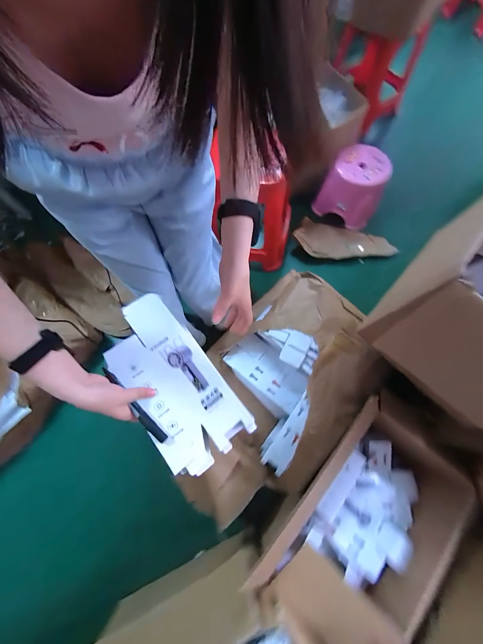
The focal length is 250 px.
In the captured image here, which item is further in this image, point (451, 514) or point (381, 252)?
point (381, 252)

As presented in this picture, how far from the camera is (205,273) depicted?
68.8 cm

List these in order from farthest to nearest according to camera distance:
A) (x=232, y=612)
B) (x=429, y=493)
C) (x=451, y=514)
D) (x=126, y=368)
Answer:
(x=429, y=493), (x=451, y=514), (x=232, y=612), (x=126, y=368)

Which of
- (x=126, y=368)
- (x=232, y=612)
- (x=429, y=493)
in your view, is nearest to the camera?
(x=126, y=368)

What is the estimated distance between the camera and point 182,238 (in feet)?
1.85

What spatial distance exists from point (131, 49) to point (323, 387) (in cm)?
77.8

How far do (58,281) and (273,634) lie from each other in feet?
4.33

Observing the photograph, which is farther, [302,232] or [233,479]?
[302,232]

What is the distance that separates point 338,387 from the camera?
77.6cm

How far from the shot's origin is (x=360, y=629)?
0.52 meters

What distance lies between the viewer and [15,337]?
0.31 meters

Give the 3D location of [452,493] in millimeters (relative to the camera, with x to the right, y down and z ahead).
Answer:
(564, 459, 669)

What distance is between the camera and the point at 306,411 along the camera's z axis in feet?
2.47

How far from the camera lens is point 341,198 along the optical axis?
48.46 inches

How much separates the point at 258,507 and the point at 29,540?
133.8cm

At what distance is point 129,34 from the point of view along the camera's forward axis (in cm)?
21.0

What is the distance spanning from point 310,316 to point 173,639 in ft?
2.77

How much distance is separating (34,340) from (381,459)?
0.94 meters

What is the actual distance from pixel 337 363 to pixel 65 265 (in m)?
1.21

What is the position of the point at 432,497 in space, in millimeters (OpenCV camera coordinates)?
(546, 501, 716)

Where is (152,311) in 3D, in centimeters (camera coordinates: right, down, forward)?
(-16.3, -1.8, 45.8)

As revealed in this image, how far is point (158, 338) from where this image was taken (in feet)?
1.46

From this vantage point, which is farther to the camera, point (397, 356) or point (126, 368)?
point (397, 356)
